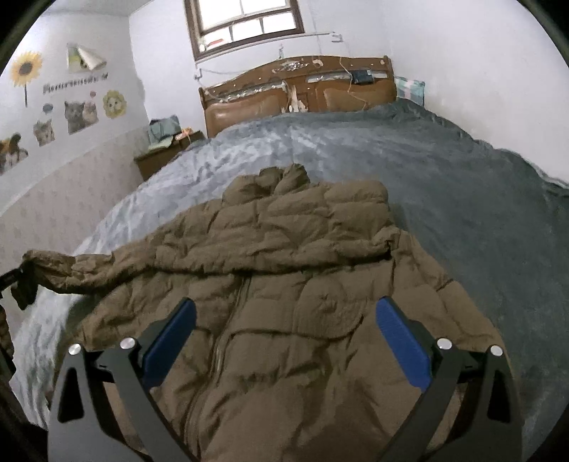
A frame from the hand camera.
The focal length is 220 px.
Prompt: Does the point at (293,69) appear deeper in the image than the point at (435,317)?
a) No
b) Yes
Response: b

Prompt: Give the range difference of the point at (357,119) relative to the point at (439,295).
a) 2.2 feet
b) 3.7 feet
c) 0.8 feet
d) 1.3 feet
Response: b

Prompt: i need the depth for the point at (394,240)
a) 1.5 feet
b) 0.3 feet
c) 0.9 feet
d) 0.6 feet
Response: c

